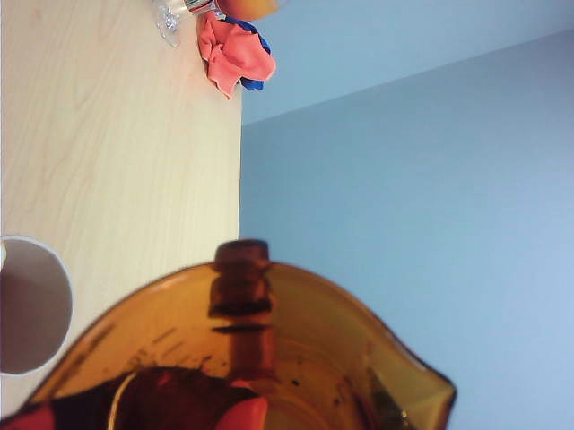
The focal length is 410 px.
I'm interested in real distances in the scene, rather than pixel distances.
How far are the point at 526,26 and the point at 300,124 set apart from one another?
127.3cm

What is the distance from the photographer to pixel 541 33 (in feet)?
7.057

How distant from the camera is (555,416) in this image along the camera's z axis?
53.48 inches

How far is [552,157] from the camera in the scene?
1.822 meters

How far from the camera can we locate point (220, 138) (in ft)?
2.527

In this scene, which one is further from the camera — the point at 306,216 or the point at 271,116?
the point at 271,116

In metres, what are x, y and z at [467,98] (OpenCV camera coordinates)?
(0.909, -0.600, 2.122)

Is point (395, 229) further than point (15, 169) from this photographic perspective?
Yes

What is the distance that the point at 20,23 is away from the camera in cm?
37.9

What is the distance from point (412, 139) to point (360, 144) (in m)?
0.266

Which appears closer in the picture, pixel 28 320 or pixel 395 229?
pixel 28 320

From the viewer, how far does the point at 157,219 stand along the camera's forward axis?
0.522 meters

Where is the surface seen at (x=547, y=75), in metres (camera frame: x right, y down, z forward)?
(1.274, -0.690, 2.041)

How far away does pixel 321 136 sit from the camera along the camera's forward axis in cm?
229.0

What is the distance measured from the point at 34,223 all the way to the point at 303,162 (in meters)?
1.925

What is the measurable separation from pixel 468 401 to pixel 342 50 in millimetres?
1705

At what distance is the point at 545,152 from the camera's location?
1841 mm
